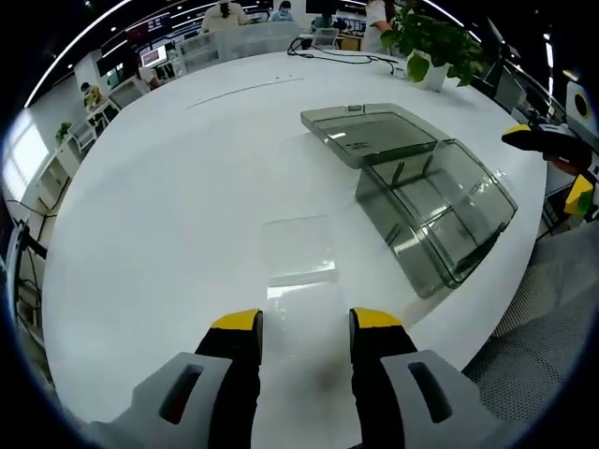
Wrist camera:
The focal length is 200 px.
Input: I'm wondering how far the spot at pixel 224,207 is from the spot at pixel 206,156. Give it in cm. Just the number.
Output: 9.6
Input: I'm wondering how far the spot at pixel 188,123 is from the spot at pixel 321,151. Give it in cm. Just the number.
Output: 25.8
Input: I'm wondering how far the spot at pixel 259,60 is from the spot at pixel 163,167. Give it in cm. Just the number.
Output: 70.4
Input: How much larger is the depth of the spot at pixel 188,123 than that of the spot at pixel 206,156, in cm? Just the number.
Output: 6.1
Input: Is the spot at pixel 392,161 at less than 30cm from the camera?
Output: Yep.
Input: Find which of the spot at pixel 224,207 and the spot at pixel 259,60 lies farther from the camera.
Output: spot at pixel 259,60
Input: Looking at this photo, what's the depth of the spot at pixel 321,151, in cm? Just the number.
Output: 21.8
